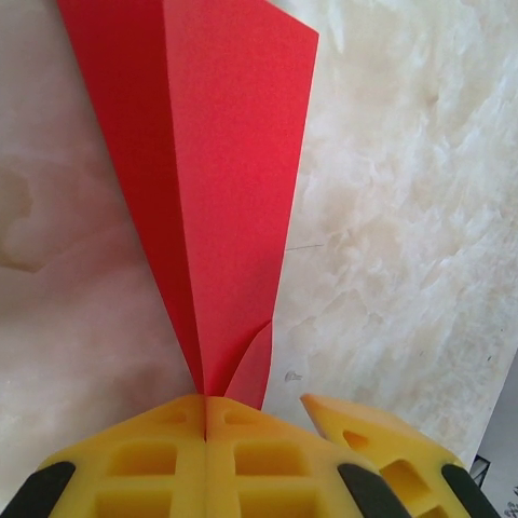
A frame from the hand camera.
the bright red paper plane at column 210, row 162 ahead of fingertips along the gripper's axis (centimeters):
5.3
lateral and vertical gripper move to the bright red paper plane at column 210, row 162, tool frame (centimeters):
right 0.1; up 4.4
